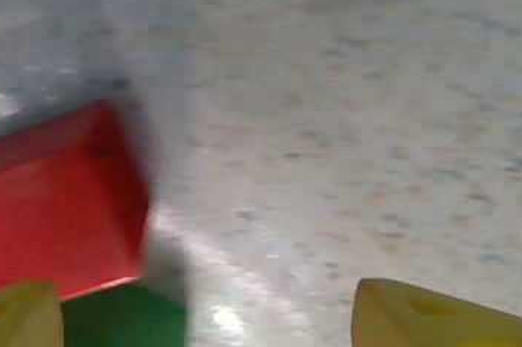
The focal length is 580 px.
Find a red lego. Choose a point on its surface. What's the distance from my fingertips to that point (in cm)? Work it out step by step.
Where the fingertips would meet: pixel (206, 309), depth ~ 9.3 cm
Red lego: pixel (45, 202), depth ~ 11.7 cm
Forward = object depth - fingertip depth = 11.7 - 9.3 = 2.4 cm
Right of the fingertips ~ -3.2 cm
Down from the fingertips ~ -1.3 cm
Distance = sqrt(forward**2 + right**2 + down**2) = sqrt(2.4**2 + (-3.2)**2 + (-1.3)**2) = 4.2 cm
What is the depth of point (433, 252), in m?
0.15
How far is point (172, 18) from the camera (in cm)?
13.7
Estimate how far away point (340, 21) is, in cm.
13.6
